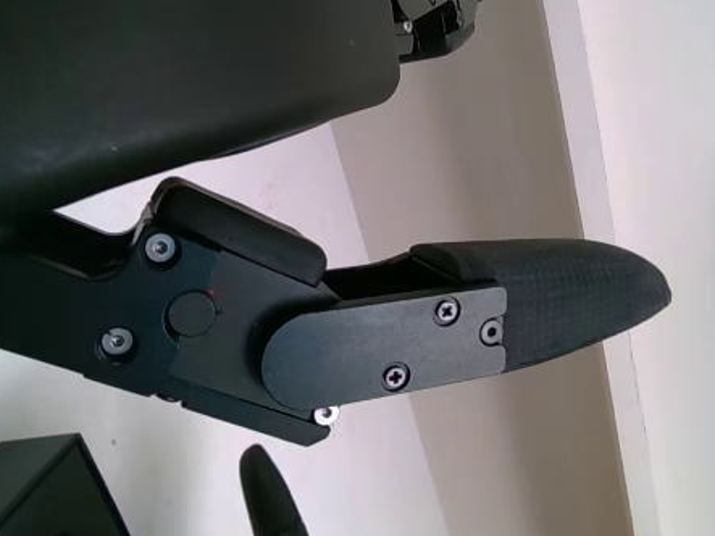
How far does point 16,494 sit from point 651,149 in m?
0.419

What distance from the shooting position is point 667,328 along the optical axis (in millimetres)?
495

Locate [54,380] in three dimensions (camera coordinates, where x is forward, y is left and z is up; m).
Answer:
(0.237, 0.114, -0.042)

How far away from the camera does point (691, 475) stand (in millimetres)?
553

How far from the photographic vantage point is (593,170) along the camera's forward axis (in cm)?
43.9

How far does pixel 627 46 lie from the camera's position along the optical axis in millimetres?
409

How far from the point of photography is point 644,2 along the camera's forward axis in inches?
15.52

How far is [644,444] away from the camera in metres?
0.537

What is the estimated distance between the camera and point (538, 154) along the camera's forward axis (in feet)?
1.440

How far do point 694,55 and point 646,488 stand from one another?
1.186ft

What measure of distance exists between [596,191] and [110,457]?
13.85 inches

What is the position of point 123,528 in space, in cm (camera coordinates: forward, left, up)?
(21.9, 8.0, -8.9)

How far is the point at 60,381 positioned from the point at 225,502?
13.2cm

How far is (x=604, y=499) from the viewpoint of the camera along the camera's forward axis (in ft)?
1.905

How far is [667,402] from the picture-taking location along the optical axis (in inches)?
20.71

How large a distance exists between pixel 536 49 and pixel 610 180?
0.113 metres

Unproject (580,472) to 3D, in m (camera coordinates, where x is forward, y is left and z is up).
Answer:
(0.575, -0.197, -0.180)
